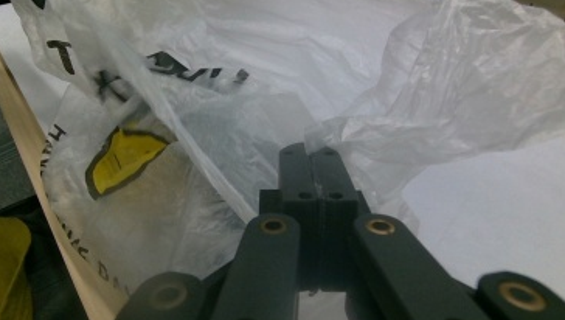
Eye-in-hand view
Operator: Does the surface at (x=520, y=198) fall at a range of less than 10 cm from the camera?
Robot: No
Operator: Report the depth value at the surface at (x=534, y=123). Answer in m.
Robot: ~0.155 m
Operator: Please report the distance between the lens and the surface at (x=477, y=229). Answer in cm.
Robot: ~24.1 cm
